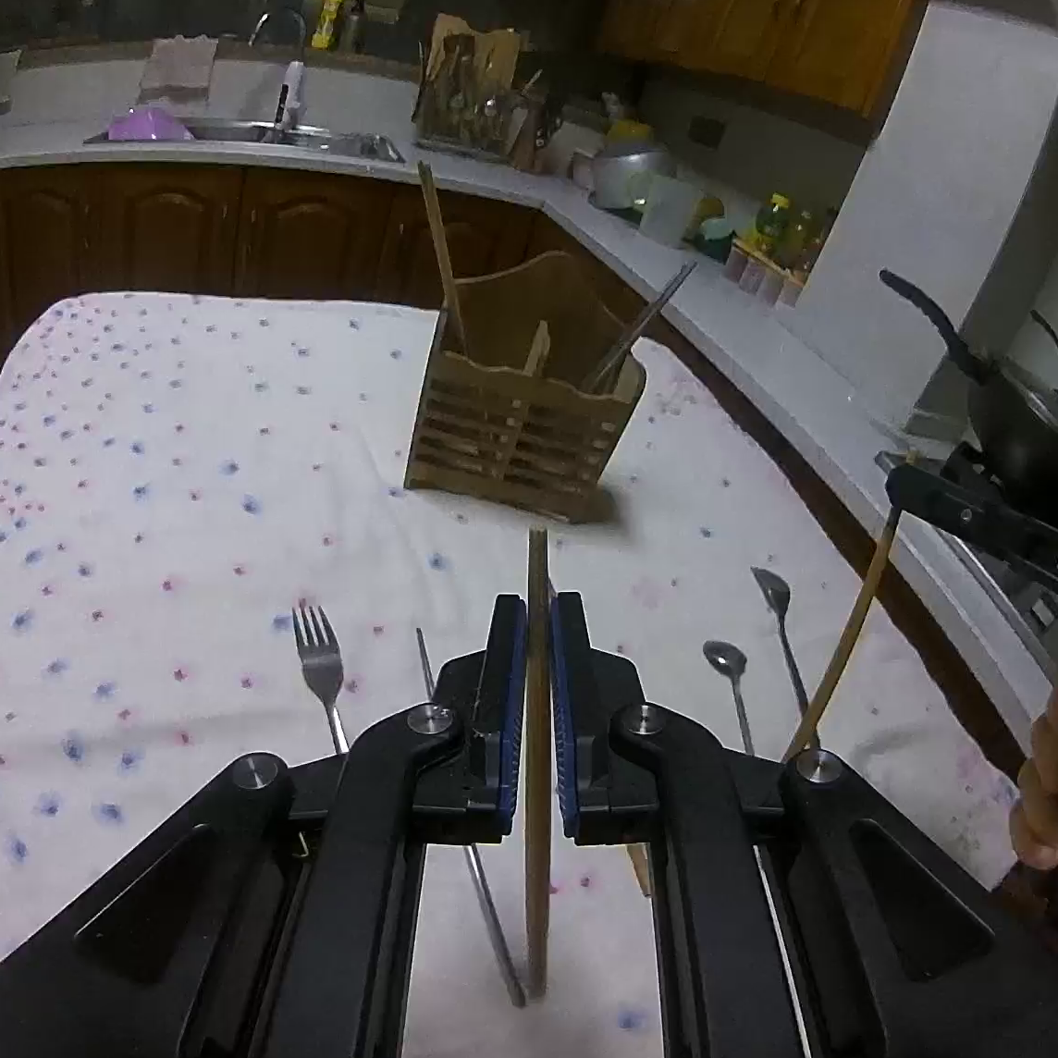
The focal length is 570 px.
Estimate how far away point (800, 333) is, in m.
1.00
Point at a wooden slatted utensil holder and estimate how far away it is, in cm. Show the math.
Position in the image: (504, 420)
Edge pixels: (508, 503), (561, 252)
Span in the image = sqrt((561 - 508)**2 + (503 - 252)**2) = 257 px
True span ~ 19.2 cm
Distance = focal length * true span / span in the image = 570 * 19.2 / 257 = 42.6 cm
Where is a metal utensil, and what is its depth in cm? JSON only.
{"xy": [473, 858], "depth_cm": 22.9}
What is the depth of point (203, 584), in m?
0.30
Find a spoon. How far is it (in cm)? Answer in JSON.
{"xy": [725, 658], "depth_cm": 38.4}
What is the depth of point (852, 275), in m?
0.89
